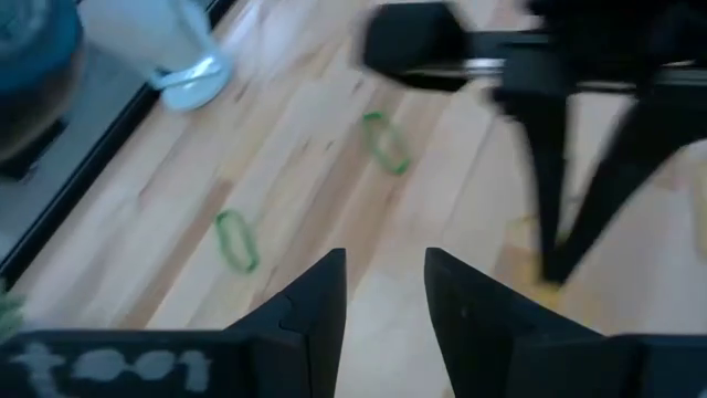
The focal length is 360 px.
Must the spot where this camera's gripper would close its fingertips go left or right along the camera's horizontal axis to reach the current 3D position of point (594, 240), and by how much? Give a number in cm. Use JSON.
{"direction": "right", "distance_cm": 7.8}

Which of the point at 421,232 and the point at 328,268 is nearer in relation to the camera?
the point at 328,268

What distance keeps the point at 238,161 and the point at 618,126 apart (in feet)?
1.150

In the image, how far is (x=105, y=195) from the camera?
1.460 feet

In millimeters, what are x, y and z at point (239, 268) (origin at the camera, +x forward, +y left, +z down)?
(329, 107, 60)

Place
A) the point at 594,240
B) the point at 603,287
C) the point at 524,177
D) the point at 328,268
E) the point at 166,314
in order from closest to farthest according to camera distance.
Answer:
the point at 328,268, the point at 594,240, the point at 603,287, the point at 524,177, the point at 166,314

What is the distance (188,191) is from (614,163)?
1.279ft

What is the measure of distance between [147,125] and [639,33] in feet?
1.740

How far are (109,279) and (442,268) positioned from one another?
0.409 metres

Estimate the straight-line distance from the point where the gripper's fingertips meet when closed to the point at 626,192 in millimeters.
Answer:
87

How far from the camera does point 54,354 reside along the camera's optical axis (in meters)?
0.035

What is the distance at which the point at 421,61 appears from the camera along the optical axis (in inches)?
5.41

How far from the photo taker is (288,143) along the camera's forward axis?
38.0 centimetres

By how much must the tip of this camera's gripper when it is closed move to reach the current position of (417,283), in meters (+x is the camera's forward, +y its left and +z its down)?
(0.159, -0.036, 0.042)

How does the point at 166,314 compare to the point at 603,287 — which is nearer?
the point at 603,287

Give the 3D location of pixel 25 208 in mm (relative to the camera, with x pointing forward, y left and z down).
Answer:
(452, 421, 7)

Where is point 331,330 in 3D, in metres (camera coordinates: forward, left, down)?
(0.076, 0.005, 0.027)

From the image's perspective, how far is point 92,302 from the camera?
37.1 cm

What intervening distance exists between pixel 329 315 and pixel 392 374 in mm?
201

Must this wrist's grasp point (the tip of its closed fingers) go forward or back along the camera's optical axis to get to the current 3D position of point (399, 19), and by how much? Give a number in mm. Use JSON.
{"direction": "forward", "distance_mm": 32}

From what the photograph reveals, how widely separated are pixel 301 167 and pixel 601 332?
27.5cm

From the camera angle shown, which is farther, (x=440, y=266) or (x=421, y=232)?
(x=421, y=232)

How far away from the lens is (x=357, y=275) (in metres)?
0.287

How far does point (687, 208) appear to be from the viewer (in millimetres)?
231

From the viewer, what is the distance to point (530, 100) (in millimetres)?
122

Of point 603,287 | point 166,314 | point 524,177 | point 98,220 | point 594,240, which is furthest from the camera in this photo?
point 98,220

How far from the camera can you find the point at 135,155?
1.518ft
